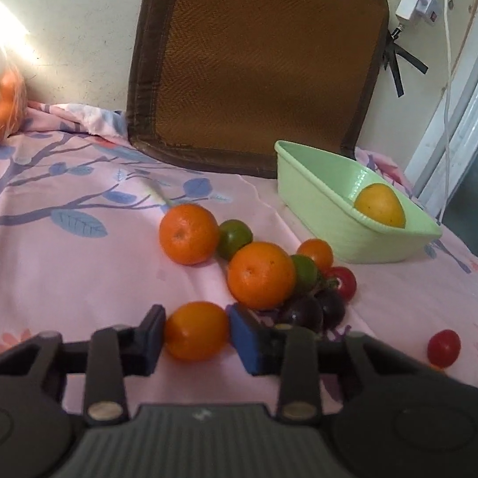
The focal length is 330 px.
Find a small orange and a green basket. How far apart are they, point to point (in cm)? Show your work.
Small orange: pixel (261, 272), depth ≈ 18.4 cm
Green basket: pixel (321, 185), depth ≈ 27.2 cm
Offset in the image plane ≈ 9.5 cm
Depth offset = 27.2 − 18.4 = 8.8 cm
Total distance = √(offset in the image plane² + depth offset²) = √(9.5² + 8.8²) = 12.9 cm
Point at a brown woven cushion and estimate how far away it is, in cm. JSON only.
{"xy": [261, 37], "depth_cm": 36.1}
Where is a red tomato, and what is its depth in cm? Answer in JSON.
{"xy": [443, 346], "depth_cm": 19.3}
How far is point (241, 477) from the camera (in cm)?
4.2
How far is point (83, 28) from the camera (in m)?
0.31
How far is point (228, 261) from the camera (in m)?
0.23
